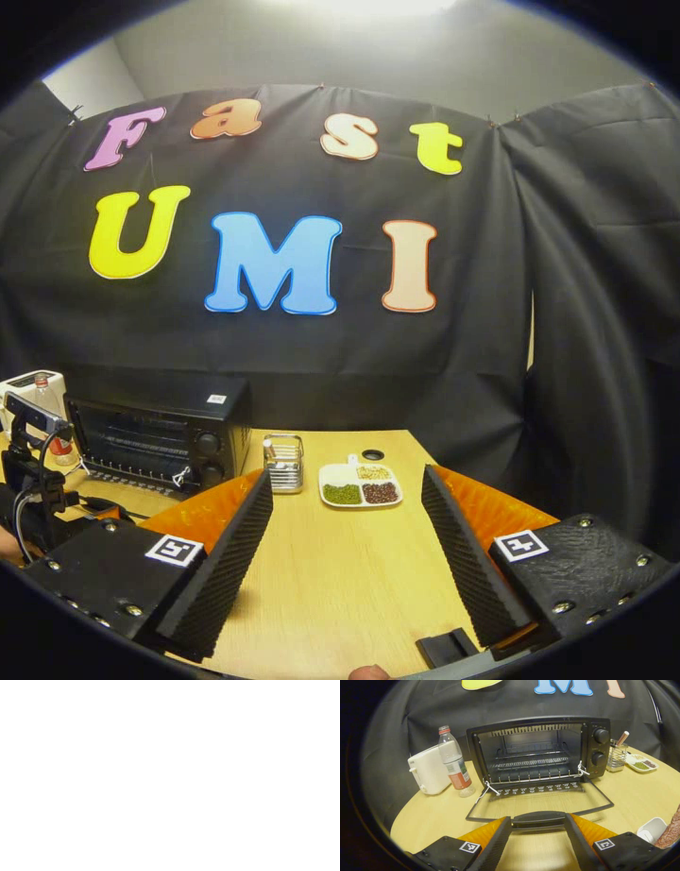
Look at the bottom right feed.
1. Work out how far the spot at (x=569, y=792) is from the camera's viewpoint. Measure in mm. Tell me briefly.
Around 268mm.
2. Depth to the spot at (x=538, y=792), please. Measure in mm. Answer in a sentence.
The spot at (x=538, y=792) sits about 304mm away.
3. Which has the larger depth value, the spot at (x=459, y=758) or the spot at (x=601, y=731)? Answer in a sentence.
The spot at (x=459, y=758) is further.
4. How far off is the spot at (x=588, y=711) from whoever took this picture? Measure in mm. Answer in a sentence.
I'd estimate 444mm.
